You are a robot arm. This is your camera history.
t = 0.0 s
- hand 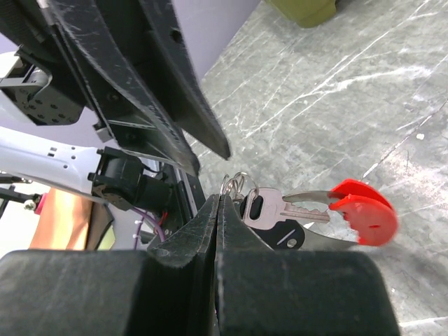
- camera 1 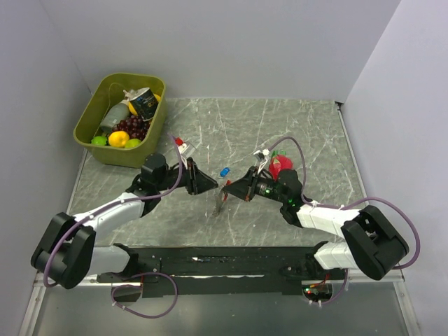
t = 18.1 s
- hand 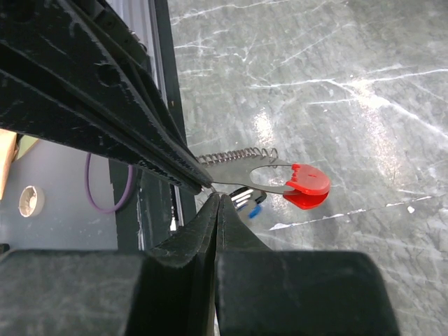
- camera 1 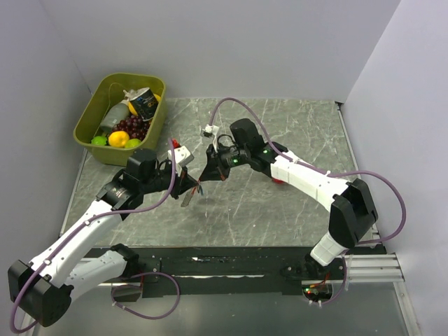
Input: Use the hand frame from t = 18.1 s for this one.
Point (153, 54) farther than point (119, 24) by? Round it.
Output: 37 centimetres
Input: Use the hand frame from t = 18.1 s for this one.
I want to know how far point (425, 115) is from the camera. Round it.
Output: 29 centimetres
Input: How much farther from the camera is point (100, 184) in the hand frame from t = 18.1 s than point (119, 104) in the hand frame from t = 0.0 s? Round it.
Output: 31 centimetres
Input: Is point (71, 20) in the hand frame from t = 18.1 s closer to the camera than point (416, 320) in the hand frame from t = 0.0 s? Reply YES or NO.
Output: YES
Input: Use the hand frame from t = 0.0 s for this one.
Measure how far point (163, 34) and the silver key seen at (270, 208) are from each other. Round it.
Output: 12 centimetres
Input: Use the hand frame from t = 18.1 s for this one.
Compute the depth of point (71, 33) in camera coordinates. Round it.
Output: 9 centimetres
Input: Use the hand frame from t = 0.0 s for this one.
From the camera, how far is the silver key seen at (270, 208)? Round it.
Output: 15 centimetres
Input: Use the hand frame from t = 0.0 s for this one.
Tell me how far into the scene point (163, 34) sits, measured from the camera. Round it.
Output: 17 centimetres
